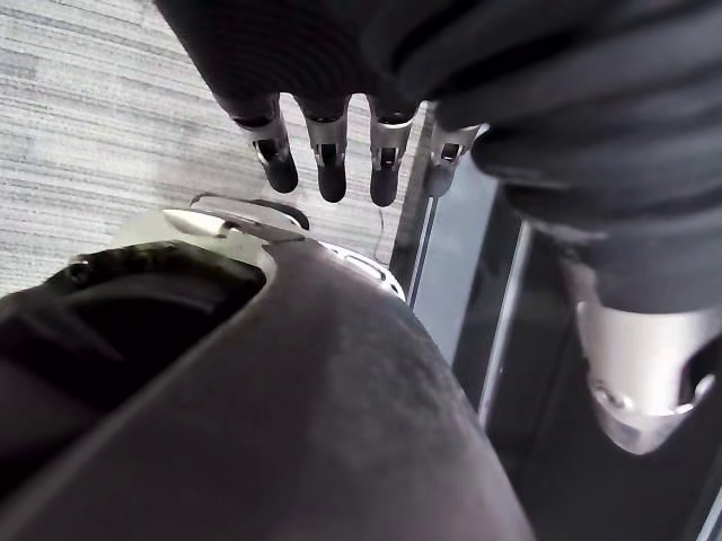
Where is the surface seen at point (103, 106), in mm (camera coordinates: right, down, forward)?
(-374, -245, 484)

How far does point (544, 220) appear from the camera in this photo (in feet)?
0.237

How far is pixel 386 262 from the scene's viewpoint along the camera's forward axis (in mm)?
651

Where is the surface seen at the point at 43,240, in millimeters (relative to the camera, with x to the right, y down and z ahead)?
(-473, -59, 500)

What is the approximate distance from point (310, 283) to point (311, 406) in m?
0.040

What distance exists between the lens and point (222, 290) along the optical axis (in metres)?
0.103

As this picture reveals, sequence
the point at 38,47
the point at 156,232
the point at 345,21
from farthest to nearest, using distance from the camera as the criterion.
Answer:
the point at 38,47, the point at 156,232, the point at 345,21

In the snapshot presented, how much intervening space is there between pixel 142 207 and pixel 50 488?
57.9 cm

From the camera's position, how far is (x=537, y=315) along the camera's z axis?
1.976ft

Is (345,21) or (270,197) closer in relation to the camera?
(345,21)

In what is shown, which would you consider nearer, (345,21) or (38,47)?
(345,21)

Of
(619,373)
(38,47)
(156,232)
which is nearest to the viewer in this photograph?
(619,373)

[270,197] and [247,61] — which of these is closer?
[247,61]

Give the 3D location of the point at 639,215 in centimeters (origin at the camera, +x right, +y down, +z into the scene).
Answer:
(4.6, -1.1, 5.9)

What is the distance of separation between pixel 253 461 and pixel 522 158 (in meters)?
0.072

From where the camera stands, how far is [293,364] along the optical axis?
7.9 centimetres

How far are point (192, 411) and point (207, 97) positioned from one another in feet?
1.900

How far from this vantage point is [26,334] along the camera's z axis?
0.215 ft

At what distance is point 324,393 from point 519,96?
0.067 meters

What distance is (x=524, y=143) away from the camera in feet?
0.209

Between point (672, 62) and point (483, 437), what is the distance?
3.93 inches

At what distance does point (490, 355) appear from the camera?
0.601 m

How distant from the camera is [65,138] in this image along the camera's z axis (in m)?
0.480
